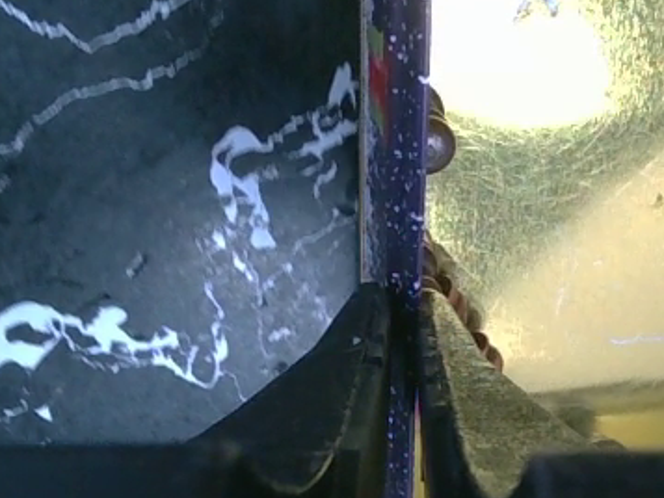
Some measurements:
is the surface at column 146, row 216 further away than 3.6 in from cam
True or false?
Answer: true
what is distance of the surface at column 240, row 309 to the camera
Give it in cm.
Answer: 21.2
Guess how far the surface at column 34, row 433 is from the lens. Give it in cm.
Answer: 22.3
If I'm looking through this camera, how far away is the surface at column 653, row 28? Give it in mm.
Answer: 161
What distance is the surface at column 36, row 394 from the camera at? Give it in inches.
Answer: 8.6
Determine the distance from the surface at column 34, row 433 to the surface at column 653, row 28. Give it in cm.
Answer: 18.4
